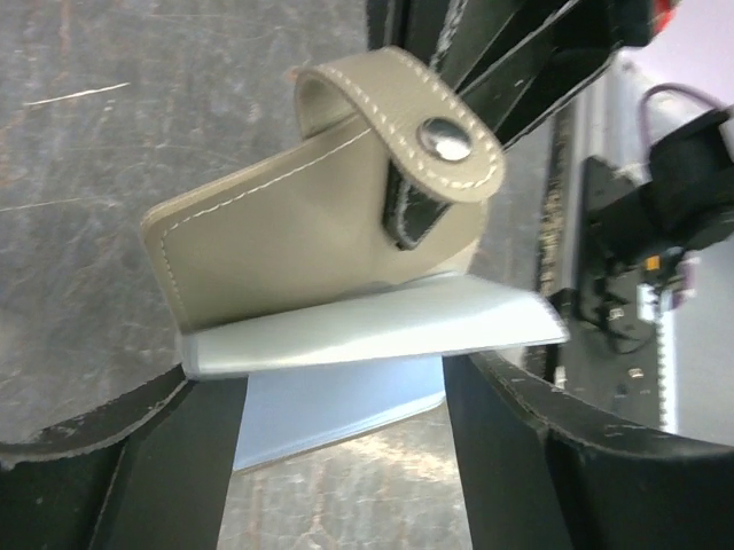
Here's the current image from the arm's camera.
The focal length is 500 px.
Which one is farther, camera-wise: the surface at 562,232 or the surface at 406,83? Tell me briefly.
The more distant is the surface at 562,232.

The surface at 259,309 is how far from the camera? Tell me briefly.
Around 4.5 inches.

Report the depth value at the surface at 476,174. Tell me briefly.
The surface at 476,174 sits about 3.5 inches away.

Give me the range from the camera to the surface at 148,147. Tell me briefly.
Somewhere near 13.7 inches.

